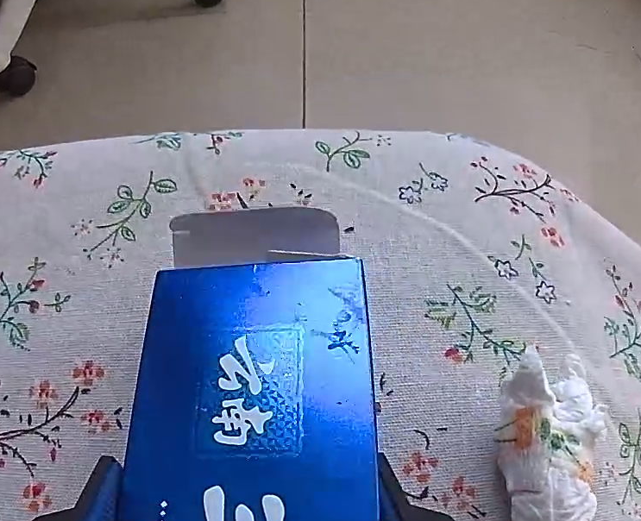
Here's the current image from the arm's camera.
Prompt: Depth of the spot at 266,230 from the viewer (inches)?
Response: 6.1

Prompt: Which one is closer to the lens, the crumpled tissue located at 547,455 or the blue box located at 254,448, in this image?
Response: blue box

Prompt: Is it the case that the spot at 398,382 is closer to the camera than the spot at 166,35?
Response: yes

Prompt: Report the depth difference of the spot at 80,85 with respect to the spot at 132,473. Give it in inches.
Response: 21.4

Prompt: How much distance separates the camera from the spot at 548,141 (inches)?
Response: 24.3

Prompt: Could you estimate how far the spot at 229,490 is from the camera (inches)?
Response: 3.9

